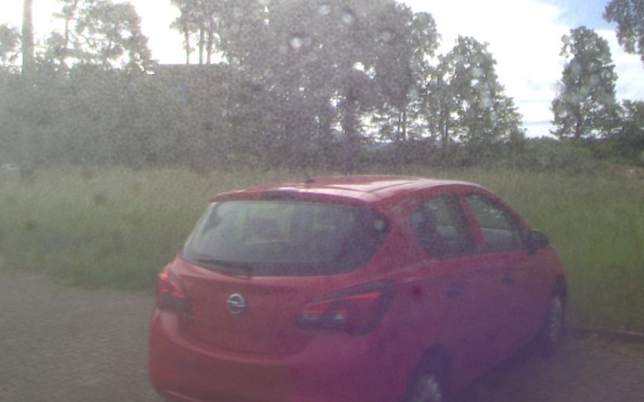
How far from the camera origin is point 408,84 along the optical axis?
5415 cm

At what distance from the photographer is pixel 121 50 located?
245ft

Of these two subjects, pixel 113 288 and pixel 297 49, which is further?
pixel 297 49

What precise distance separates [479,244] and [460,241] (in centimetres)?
12

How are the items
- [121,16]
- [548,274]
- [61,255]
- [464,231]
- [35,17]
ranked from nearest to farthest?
[464,231], [548,274], [61,255], [35,17], [121,16]

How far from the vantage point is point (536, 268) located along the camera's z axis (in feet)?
17.5

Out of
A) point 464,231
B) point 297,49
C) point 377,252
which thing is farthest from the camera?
point 297,49

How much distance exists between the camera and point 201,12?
48.7 metres

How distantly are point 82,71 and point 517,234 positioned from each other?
78078 millimetres

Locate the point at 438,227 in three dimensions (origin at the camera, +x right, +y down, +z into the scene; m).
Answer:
(0.69, 0.15, 4.26)

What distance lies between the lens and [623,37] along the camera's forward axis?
4373 cm

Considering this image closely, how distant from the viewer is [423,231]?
4.17 metres

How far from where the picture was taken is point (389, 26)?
5058 centimetres

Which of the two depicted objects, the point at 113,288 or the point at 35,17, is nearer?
the point at 113,288

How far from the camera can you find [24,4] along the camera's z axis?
1014 inches

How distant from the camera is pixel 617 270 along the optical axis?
7378 millimetres

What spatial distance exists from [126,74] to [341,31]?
24.0m

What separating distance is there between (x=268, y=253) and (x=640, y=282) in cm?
433

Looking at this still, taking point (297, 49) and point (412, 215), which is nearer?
point (412, 215)

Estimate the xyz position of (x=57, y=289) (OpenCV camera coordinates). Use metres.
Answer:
(-3.31, 1.06, 9.36)

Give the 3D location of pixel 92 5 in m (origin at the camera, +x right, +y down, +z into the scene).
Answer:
(-23.65, -19.49, 74.81)

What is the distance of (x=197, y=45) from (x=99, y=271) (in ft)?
159

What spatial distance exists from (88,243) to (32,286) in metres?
2.46
